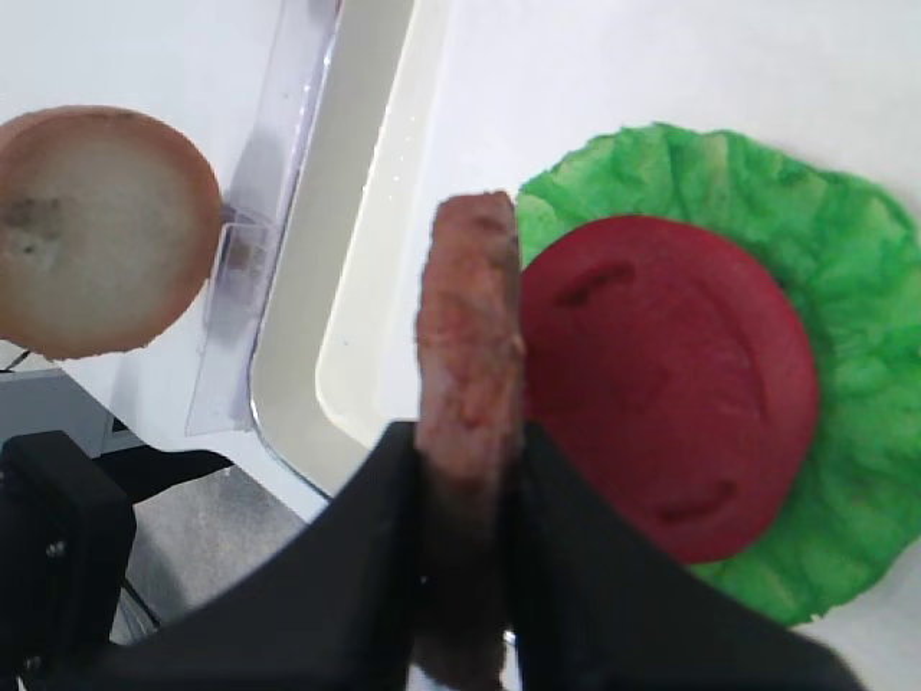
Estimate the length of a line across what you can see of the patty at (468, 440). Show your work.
True size ≈ 1.6 cm
Edge pixels: (416, 440), (523, 441)
Size in pixels = √((523 - 416)² + (441 - 440)²) = 107 px
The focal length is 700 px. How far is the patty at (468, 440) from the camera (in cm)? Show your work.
Depth = focal length · true size / size in pixels = 700 · 1.6 / 107 = 10.5 cm
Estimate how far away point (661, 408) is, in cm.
16.5
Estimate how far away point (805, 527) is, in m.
0.158
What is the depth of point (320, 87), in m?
0.240
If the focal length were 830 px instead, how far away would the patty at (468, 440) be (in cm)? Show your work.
Depth = focal length · true size / size in pixels = 830 · 1.6 / 107 = 12.4 cm
